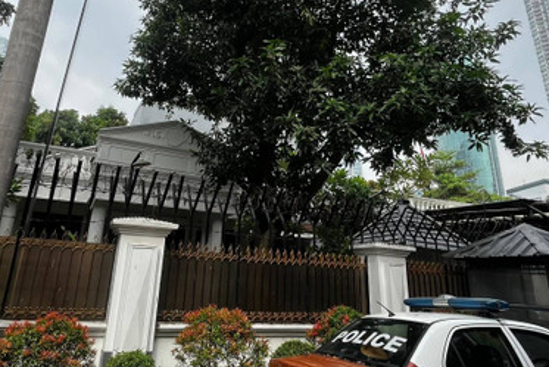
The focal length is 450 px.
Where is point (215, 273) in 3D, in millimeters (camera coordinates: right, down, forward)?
(-937, 1427, 7589)

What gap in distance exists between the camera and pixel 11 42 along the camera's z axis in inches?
213

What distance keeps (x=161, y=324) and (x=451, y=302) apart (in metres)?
4.16

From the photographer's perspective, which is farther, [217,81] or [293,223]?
[217,81]

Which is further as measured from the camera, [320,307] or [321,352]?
[320,307]

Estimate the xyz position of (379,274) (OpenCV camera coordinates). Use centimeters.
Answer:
(195, 165, 837)

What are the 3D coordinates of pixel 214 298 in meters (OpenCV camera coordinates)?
(-0.95, 1.81, 7.54)

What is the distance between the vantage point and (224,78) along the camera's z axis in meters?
12.5

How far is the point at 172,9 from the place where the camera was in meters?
12.4

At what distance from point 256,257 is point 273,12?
6.63 m

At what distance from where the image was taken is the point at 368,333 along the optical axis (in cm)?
449

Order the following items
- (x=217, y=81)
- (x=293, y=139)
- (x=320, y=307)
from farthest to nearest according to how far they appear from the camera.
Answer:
(x=217, y=81) → (x=293, y=139) → (x=320, y=307)

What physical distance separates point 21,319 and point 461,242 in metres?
9.39

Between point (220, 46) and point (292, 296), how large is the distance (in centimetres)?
705

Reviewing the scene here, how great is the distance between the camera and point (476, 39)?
1106cm

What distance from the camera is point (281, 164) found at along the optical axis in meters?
12.2

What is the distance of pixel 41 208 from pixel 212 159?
6044 mm

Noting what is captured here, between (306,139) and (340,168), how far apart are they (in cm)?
523

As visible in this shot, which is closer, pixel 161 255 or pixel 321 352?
pixel 321 352

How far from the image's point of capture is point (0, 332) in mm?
6076

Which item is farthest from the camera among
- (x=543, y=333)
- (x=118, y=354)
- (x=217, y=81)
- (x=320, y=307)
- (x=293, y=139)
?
(x=217, y=81)

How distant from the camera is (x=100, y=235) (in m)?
14.6

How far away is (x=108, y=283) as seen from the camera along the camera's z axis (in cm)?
685
